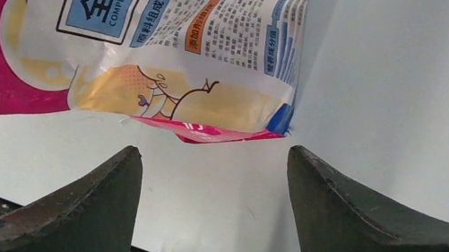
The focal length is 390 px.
the bag located at (123, 9) separation from fingertips = 8.4 cm
